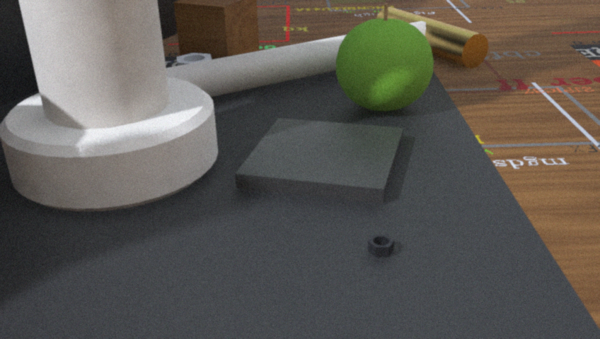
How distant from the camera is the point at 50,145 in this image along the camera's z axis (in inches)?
11.40

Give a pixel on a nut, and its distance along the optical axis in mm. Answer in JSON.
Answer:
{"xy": [381, 245], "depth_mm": 262}

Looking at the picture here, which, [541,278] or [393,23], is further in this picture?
[393,23]

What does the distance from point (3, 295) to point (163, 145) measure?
0.312 feet

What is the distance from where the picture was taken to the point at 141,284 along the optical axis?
0.824ft

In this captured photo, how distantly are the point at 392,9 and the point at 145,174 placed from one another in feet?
1.070

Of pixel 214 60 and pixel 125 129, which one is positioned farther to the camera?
pixel 214 60

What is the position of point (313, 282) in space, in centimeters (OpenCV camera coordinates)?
(0.5, 4.5, 24.9)

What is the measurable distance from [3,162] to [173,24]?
27.4 centimetres

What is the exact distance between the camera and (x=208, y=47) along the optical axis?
0.502 meters

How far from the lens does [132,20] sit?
0.293 m

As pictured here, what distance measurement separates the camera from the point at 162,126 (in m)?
0.306

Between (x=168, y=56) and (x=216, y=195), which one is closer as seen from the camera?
(x=216, y=195)

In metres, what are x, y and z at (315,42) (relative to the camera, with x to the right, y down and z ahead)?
(0.012, -0.094, 0.467)

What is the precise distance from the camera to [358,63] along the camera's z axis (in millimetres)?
380

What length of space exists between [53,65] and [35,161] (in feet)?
0.149

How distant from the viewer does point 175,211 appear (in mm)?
302

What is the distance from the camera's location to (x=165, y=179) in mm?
306
